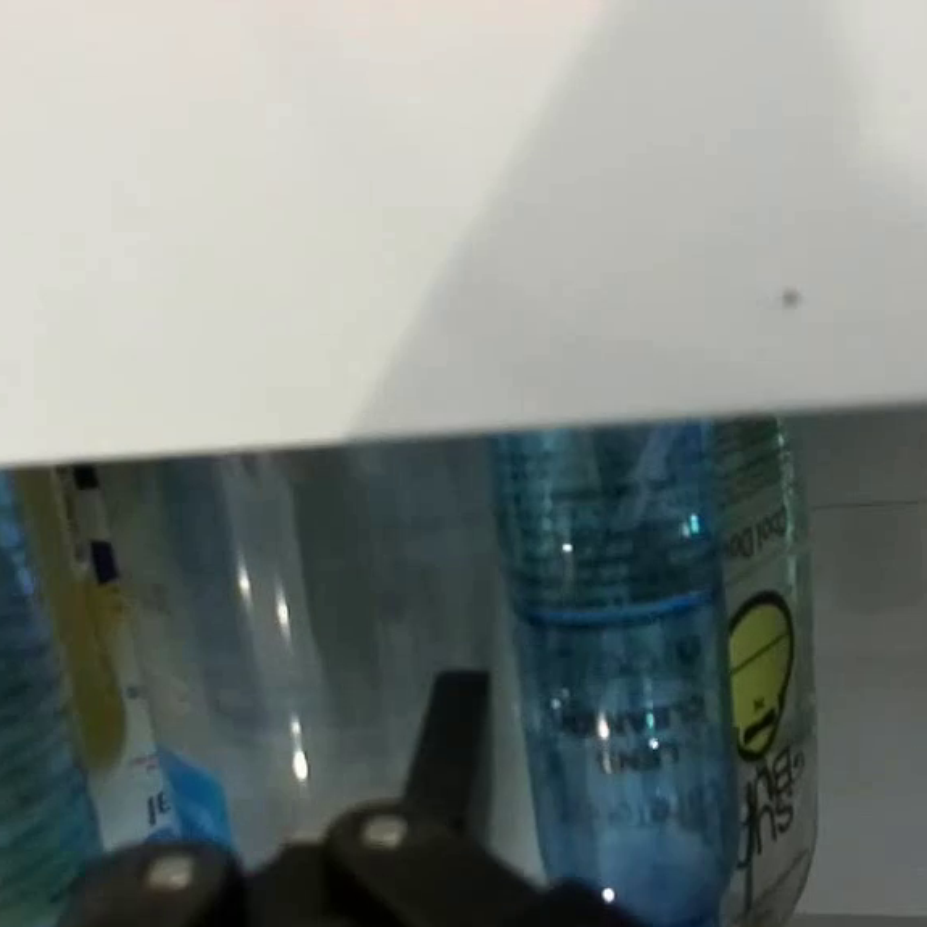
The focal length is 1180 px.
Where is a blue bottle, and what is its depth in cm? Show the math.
Position in the image: (608, 494)
Edge pixels: (521, 703), (726, 690)
Span in pixels = √((726 − 521)² + (703 − 690)²) = 205 px
Physical span ≈ 3.2 cm
Distance = focal length × physical span / span in pixels = 1180 × 3.2 / 205 = 18.4 cm
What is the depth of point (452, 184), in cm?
9.1
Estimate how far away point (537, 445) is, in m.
0.171
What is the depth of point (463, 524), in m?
0.190
